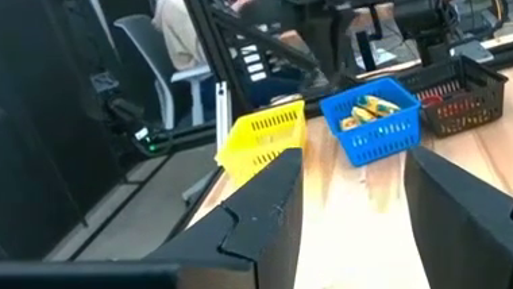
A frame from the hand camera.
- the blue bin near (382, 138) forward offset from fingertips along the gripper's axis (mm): 395
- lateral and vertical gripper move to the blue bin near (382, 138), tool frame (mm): right by 63; down by 183
